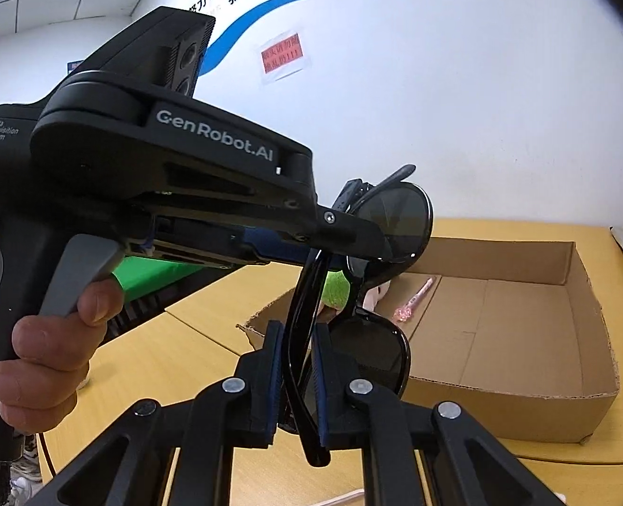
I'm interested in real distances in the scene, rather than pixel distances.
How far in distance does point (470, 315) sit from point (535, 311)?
0.302 ft

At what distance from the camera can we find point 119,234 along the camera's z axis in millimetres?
86

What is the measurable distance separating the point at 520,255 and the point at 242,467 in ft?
1.583

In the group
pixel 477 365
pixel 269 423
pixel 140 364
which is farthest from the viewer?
pixel 140 364

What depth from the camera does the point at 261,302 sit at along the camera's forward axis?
0.482 metres

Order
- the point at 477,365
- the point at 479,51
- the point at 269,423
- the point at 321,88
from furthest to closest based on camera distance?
the point at 321,88, the point at 479,51, the point at 477,365, the point at 269,423

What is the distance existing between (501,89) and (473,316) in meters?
0.695

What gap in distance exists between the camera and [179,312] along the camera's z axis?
49.0 cm

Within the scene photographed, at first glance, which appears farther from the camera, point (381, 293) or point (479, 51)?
point (479, 51)

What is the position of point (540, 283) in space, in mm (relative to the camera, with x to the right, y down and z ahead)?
(340, 46, 329)

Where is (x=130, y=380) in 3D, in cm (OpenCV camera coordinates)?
(-24.5, 17.7, 31.3)

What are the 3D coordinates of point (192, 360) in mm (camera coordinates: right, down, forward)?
(-158, 145, 349)

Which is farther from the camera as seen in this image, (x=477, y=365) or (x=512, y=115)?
(x=512, y=115)

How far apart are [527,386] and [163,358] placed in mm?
444

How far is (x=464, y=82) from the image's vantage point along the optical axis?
25.14 inches

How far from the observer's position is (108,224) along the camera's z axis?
8.3cm

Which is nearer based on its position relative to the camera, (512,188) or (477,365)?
(477,365)

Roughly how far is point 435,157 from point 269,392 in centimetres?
86.6

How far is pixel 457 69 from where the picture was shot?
0.629 m

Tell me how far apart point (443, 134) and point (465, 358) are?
2.306 ft

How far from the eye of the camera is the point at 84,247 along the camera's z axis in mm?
81

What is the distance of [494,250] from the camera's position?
419 mm

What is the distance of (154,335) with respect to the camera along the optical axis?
0.423m
